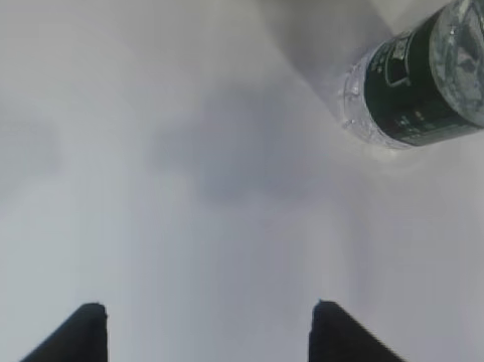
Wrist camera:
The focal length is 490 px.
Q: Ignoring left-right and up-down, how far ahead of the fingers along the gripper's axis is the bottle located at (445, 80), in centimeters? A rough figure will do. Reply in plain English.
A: The gripper's remaining advance to be level with the bottle located at (445, 80) is 9 cm.
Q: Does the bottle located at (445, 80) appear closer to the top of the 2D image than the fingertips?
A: Yes.
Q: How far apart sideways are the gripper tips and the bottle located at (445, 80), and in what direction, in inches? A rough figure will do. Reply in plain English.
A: The left/right displacement of the bottle located at (445, 80) relative to the tool tip is 4 in right.
